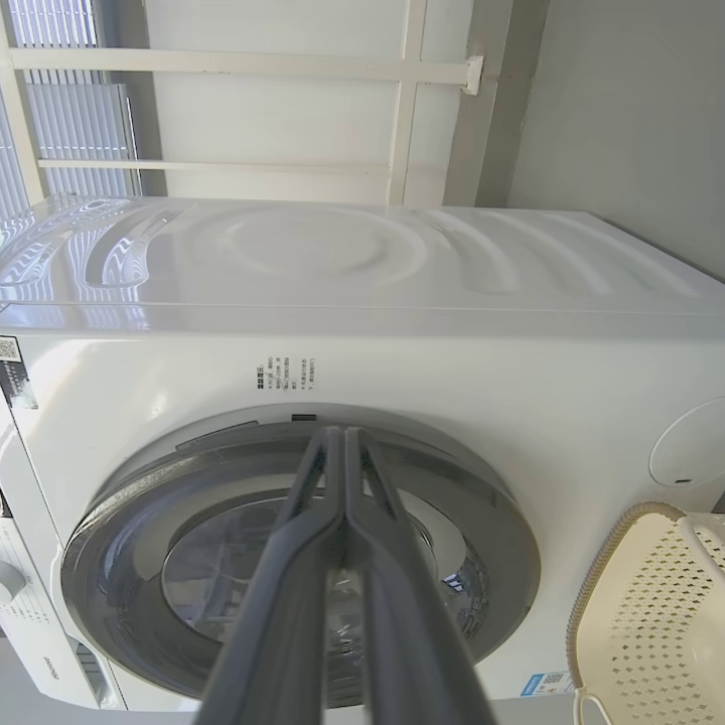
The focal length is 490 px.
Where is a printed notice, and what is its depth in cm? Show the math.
Pixel: (286, 374)
Opposite edges: (256, 373), (317, 373)
Apparent span = 317 − 256 = 61 px
Real span ≈ 4.7 cm
Distance = focal length × real span ÷ apparent span = 490 × 4.7 ÷ 61 = 37.8 cm
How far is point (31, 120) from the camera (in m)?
0.907
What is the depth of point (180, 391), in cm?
38.5
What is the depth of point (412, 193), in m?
1.130
